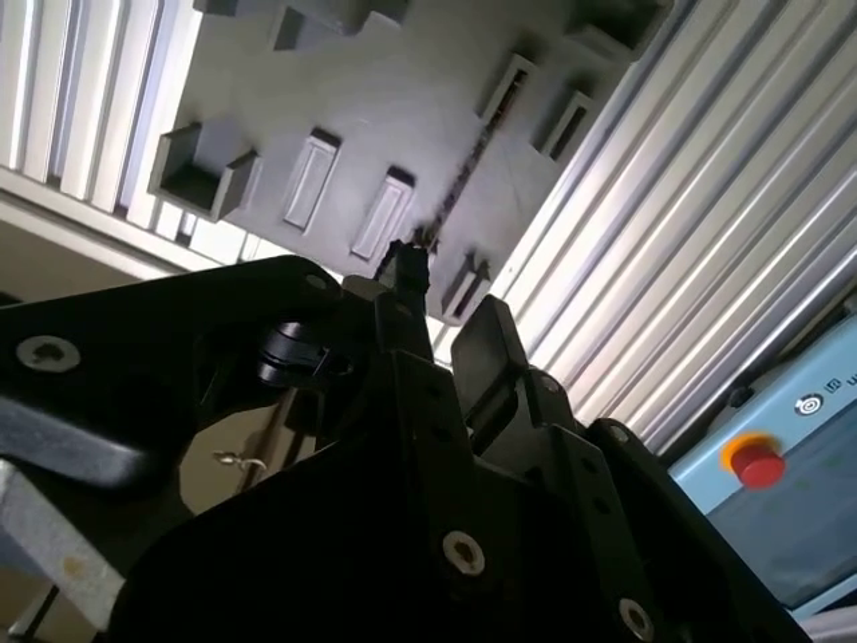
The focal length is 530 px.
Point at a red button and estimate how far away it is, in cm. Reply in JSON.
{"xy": [757, 465], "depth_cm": 33.4}
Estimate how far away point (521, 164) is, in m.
0.299
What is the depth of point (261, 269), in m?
0.102
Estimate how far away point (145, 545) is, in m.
0.061
